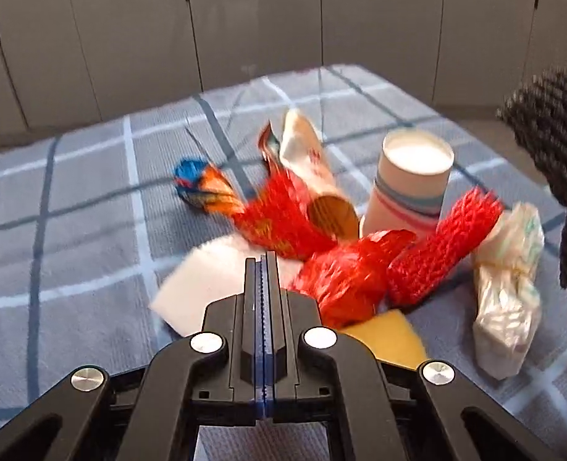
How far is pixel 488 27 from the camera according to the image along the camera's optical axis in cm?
107.3

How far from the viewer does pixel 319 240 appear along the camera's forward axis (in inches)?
10.30

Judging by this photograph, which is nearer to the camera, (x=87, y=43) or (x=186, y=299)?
(x=186, y=299)

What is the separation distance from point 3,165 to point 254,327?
481mm

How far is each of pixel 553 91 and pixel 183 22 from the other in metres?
1.201

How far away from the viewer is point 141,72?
3.905ft

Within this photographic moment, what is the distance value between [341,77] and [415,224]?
349mm

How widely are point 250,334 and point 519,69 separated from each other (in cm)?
156.9

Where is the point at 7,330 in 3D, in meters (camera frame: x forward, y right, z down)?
(0.239, -0.214, 0.089)

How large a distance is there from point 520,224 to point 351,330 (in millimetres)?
159

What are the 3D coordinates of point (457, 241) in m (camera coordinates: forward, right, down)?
(0.236, 0.116, 0.010)

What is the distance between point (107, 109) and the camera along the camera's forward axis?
4.228ft

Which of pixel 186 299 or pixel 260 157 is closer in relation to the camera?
pixel 186 299

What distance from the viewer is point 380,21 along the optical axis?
3.548 feet

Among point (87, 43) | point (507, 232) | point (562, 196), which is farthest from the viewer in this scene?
point (87, 43)

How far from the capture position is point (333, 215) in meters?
0.273

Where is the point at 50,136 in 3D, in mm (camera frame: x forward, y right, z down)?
(1358, -979, -366)

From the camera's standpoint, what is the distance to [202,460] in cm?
18.6

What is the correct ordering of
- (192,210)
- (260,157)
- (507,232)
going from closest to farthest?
(507,232)
(192,210)
(260,157)

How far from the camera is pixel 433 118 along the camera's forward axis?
0.440 metres

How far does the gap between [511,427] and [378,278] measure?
0.172m

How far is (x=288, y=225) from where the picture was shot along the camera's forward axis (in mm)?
257

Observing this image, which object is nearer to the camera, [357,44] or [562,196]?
[562,196]
